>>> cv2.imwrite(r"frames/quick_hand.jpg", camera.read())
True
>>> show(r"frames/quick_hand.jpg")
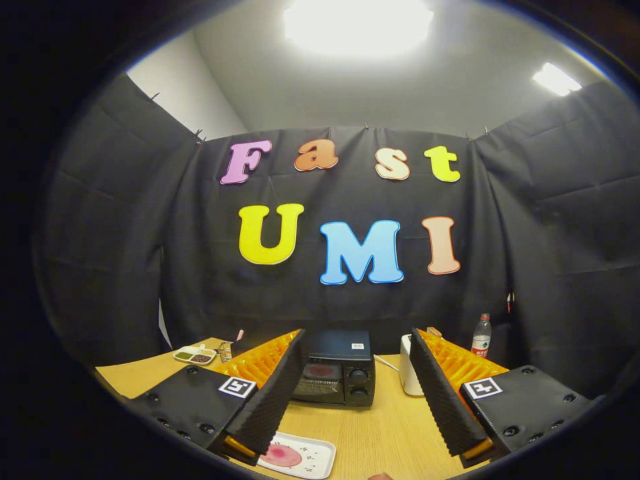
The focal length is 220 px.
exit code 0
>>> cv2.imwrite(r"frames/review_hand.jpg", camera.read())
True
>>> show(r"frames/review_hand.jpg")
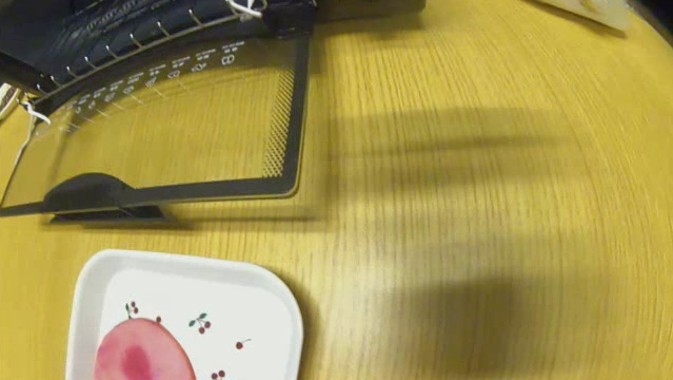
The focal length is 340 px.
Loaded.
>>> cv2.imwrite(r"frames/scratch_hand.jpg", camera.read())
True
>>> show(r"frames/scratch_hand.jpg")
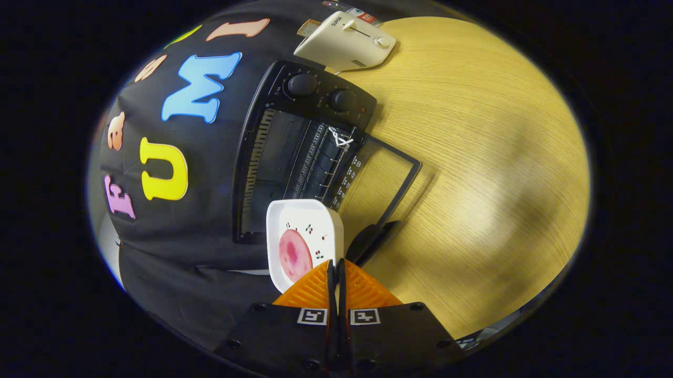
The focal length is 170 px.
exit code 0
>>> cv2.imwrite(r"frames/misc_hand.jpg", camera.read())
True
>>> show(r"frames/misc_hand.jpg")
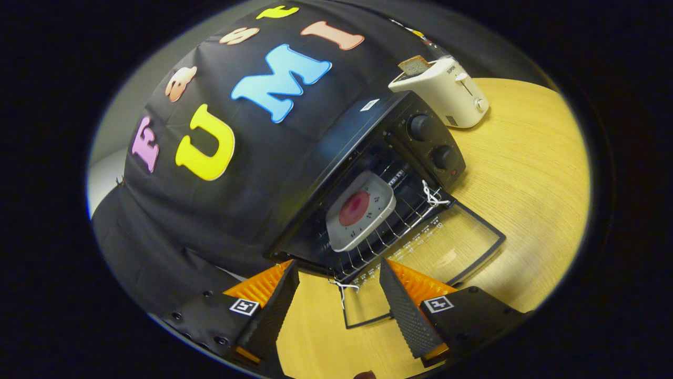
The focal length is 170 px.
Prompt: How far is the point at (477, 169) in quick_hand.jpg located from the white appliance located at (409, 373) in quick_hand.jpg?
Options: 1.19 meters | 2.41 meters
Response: 1.19 meters

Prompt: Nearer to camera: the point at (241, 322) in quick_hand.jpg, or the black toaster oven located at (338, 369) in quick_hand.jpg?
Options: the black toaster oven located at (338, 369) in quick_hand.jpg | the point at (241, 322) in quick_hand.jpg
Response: the black toaster oven located at (338, 369) in quick_hand.jpg

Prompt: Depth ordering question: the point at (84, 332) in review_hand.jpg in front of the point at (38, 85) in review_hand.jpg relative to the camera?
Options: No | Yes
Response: Yes

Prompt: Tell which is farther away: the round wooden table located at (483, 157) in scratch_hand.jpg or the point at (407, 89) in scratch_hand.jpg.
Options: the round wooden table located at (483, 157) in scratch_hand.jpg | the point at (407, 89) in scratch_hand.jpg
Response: the point at (407, 89) in scratch_hand.jpg

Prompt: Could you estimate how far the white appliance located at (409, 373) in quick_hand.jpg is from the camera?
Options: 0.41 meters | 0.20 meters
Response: 0.41 meters

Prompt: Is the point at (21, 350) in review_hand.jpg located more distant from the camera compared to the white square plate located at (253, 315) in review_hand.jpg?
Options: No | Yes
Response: Yes

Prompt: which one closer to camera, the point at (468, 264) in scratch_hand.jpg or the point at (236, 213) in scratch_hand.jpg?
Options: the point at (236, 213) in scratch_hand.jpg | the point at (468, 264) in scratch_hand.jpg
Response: the point at (468, 264) in scratch_hand.jpg

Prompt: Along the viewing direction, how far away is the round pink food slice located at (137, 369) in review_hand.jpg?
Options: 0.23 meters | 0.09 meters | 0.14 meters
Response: 0.14 meters

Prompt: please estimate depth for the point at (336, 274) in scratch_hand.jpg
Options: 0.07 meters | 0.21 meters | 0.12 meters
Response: 0.12 meters

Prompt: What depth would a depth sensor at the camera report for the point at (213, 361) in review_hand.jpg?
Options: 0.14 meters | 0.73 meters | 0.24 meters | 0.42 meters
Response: 0.14 meters

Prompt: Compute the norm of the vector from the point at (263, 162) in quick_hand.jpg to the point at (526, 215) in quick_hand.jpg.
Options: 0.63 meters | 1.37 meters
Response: 1.37 meters

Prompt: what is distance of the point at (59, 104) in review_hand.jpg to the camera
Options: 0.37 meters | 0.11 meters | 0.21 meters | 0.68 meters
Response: 0.21 meters

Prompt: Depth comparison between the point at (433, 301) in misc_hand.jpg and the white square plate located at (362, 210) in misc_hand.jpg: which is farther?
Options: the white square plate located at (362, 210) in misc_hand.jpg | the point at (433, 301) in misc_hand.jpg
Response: the white square plate located at (362, 210) in misc_hand.jpg

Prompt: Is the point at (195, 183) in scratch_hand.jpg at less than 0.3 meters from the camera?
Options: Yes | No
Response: No

